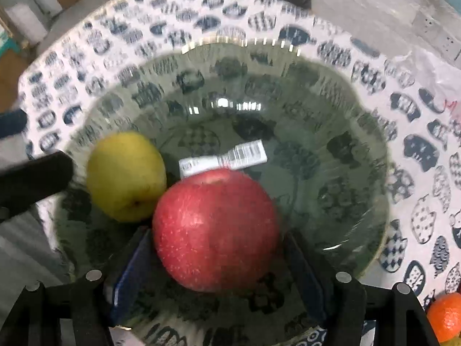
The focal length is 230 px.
If the camera may only move in a straight line, which of the red apple seen at (x=216, y=230) or the barcode label seen at (x=223, y=157) is the shorter trip to bump?
the red apple
After a left-right flip of the image, is the barcode label seen at (x=223, y=157) to the right or left of the yellow-green pear seen at (x=125, y=176)?
left
To keep the yellow-green pear seen at (x=125, y=176) from colliding with the red apple seen at (x=216, y=230), which sideways direction in the image should it not be moved, left or right?
right
Were both items moved onto the same ray from the camera without changing their distances, which would be the occluded one, the yellow-green pear seen at (x=125, y=176) or the red apple seen at (x=216, y=230)?
the yellow-green pear
